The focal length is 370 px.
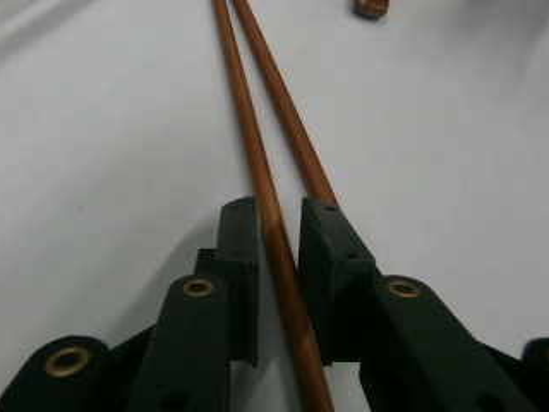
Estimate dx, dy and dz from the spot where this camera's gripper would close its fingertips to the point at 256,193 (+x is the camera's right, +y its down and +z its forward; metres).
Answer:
(-0.006, -0.012, 0.004)

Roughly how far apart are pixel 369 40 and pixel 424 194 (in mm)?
76

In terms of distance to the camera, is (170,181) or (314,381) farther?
(170,181)

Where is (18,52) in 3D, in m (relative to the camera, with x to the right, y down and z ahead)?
(-0.094, -0.056, 0.129)

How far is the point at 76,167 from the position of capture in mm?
114

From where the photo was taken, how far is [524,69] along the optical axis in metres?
0.18

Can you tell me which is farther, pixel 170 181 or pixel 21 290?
pixel 170 181

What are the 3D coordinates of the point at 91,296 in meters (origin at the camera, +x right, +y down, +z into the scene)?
(-0.050, 0.025, 0.099)

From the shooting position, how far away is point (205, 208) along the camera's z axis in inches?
4.60

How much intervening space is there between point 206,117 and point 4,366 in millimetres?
95

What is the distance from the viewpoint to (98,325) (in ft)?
0.32

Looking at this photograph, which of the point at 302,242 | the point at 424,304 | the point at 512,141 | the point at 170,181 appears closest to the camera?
the point at 424,304

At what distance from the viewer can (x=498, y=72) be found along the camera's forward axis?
172 millimetres

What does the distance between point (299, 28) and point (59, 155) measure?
0.363ft

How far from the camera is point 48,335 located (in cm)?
9.3

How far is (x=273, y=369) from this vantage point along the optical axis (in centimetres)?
10.0

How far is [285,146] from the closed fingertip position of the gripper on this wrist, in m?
0.03

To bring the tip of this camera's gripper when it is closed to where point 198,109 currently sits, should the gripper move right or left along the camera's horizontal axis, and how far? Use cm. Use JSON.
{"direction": "left", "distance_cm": 2.8}

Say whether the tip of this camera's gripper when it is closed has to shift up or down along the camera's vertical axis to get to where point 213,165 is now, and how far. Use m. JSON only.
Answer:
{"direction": "up", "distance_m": 0.021}

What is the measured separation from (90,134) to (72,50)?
40mm

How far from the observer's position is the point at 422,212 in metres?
0.13

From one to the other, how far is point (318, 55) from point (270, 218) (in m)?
0.09

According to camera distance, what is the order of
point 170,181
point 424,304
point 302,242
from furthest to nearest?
point 170,181
point 302,242
point 424,304

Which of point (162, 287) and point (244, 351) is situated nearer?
point (244, 351)

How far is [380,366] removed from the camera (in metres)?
0.06

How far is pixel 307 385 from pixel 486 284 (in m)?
0.07

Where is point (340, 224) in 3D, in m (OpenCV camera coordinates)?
(0.015, 0.004, 0.085)
